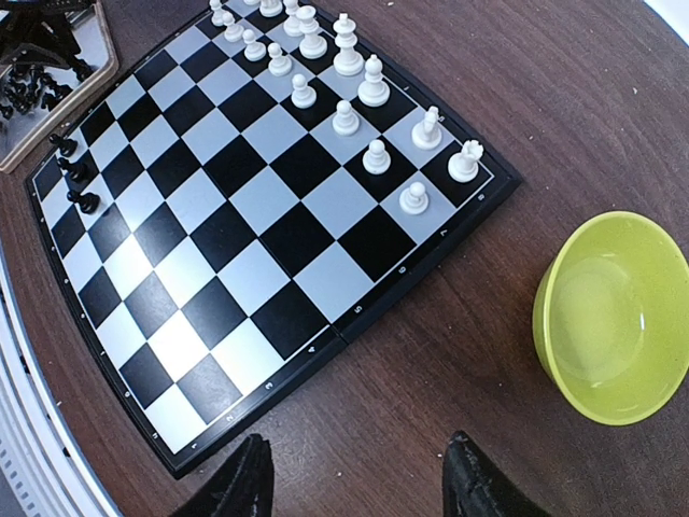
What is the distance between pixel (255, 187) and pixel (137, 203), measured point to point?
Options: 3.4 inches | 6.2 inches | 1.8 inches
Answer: 3.4 inches
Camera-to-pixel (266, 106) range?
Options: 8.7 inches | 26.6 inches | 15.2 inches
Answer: 8.7 inches
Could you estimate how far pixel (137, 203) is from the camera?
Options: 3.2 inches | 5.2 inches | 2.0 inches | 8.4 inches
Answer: 8.4 inches
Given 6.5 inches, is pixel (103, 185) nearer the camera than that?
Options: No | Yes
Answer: No
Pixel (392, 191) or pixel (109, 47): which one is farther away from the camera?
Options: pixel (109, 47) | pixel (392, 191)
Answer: pixel (109, 47)
